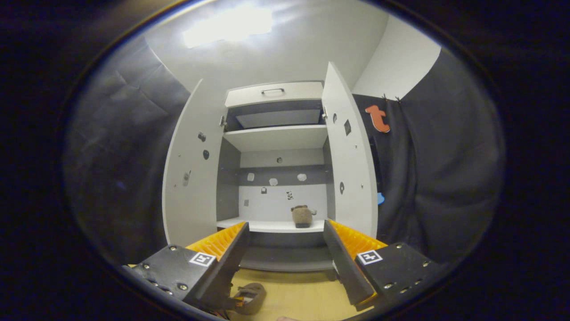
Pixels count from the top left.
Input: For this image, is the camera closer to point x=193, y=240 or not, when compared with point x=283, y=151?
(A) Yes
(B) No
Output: (A) Yes
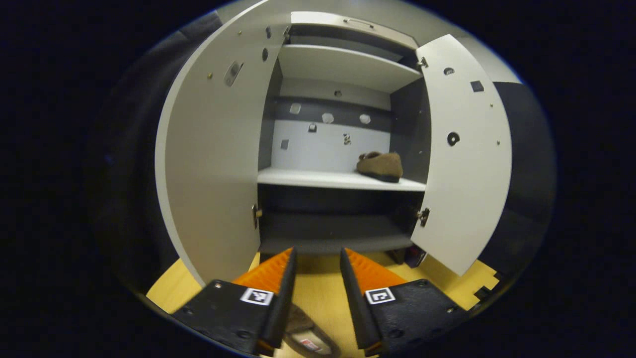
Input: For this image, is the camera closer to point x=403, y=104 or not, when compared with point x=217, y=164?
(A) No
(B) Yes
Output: (A) No
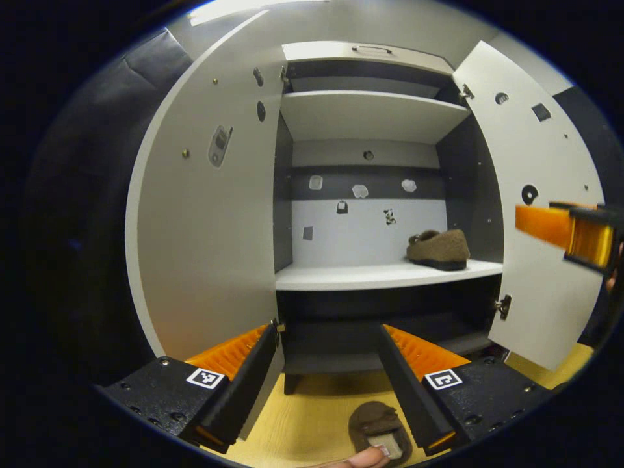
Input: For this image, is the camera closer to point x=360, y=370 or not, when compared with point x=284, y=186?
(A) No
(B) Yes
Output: (B) Yes
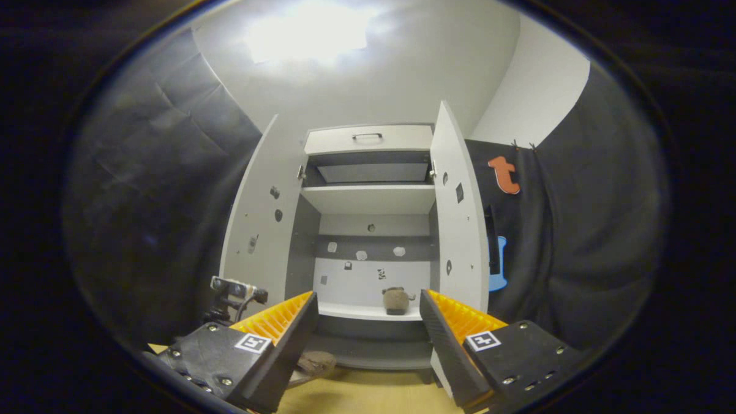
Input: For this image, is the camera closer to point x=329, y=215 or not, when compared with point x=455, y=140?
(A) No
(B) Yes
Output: (A) No
